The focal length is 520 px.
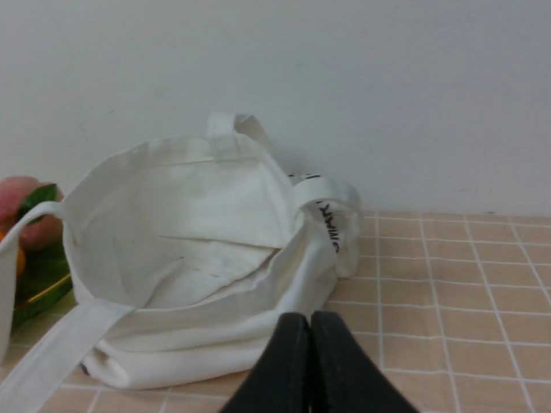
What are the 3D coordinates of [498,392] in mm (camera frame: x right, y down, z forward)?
(153, 128, 351)

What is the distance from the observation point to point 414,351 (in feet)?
1.283

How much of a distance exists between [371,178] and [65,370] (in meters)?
0.399

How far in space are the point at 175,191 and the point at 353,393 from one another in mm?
440

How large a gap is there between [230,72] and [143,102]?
109 mm

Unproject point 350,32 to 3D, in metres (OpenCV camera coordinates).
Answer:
(0.076, -0.175, 0.526)

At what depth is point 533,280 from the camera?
1.537 ft

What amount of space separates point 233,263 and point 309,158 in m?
0.167

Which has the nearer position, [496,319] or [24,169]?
[496,319]

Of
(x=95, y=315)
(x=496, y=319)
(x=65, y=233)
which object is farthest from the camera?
(x=496, y=319)

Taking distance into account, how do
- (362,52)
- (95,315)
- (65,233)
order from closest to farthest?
(95,315)
(65,233)
(362,52)

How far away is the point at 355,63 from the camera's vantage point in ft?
1.767

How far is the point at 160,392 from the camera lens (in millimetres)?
365

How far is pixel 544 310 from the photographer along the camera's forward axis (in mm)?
429

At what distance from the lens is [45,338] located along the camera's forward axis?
289 millimetres

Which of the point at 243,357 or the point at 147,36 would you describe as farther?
the point at 147,36

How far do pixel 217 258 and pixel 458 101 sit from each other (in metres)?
0.295

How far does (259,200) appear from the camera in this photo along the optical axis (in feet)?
1.575

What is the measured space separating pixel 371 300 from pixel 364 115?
212 mm

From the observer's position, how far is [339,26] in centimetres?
52.5

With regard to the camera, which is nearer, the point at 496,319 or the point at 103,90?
the point at 496,319

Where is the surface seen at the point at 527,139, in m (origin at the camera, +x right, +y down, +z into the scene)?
(0.266, -0.071, 0.545)

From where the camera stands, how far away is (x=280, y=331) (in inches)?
4.08
